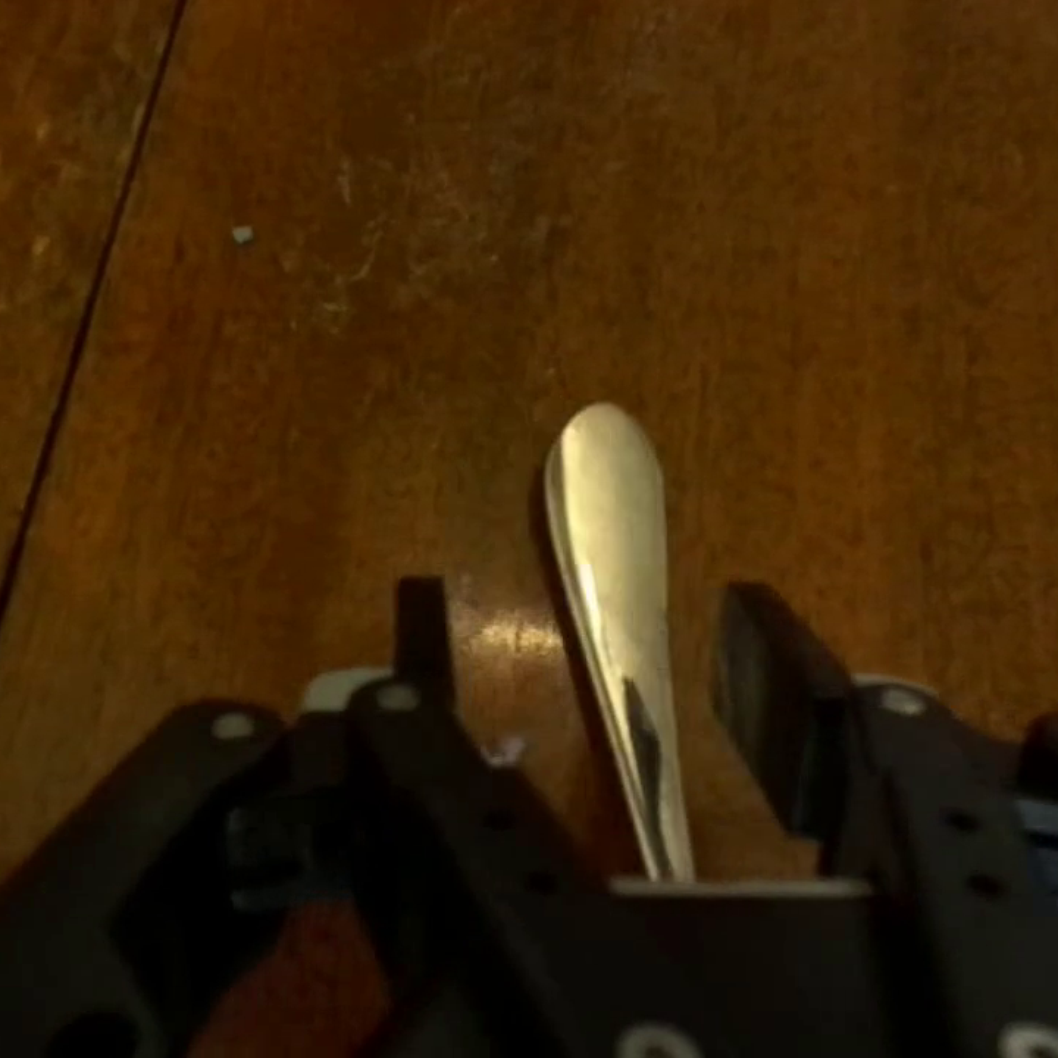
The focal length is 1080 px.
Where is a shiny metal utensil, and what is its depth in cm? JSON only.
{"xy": [600, 465], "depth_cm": 19.9}
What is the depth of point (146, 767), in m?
0.111
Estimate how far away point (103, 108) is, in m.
0.223
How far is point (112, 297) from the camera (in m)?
0.209
